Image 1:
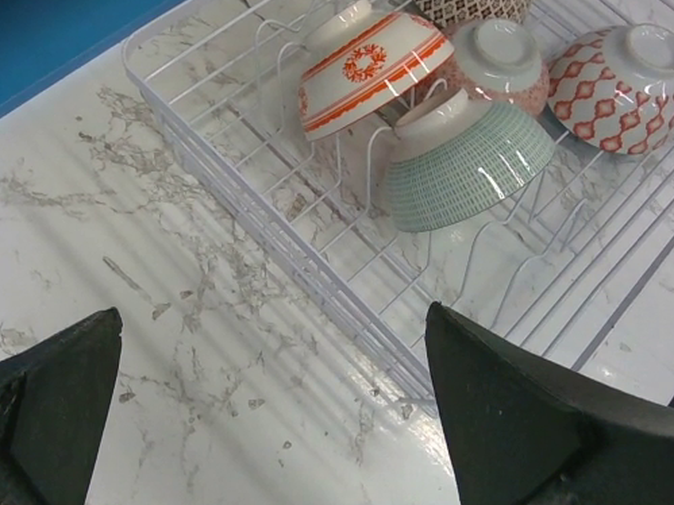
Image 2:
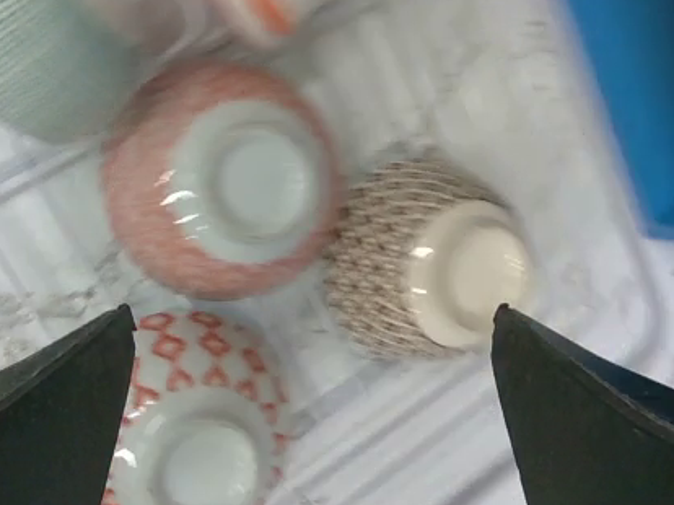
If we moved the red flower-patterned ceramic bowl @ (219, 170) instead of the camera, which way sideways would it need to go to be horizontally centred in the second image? right
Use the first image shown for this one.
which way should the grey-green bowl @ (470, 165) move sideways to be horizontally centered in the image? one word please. left
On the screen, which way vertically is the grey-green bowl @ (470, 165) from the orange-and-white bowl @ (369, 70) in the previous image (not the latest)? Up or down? down
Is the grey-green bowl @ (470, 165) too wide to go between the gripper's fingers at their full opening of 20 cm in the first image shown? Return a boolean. false
